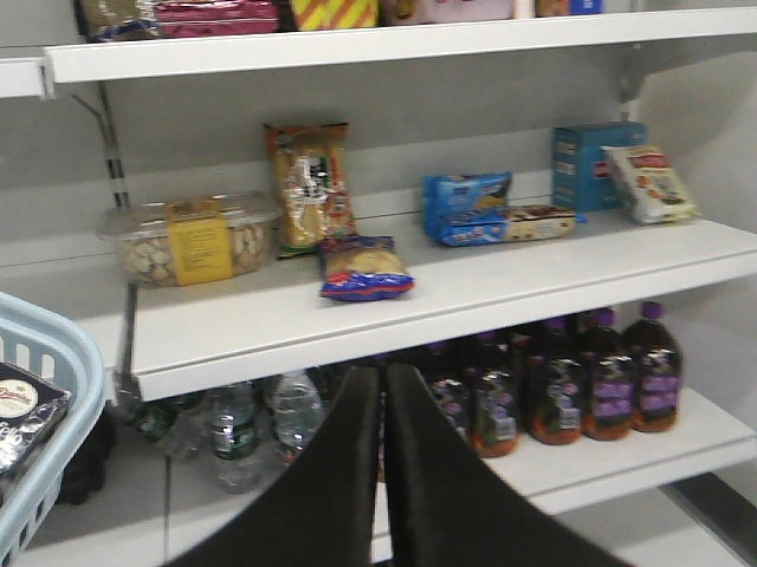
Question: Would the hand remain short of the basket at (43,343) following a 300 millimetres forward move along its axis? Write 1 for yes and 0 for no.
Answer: 0

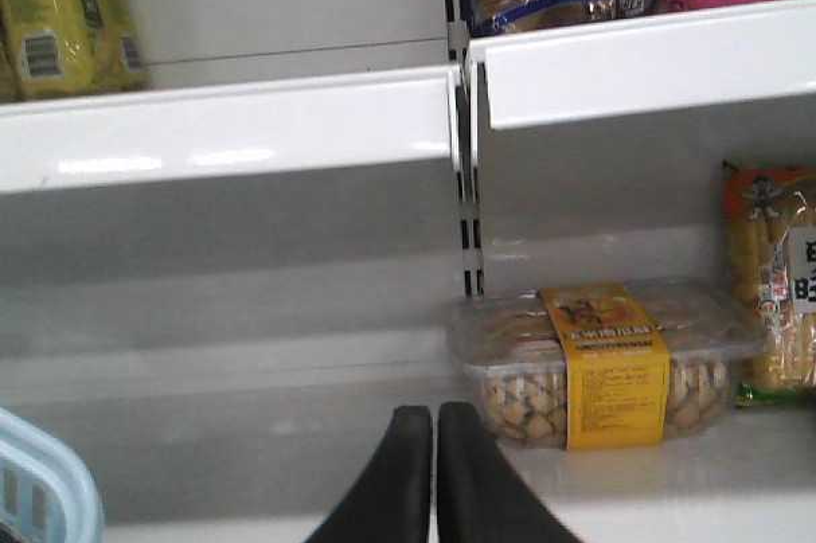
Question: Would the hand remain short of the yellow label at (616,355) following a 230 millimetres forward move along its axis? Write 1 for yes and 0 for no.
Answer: 1

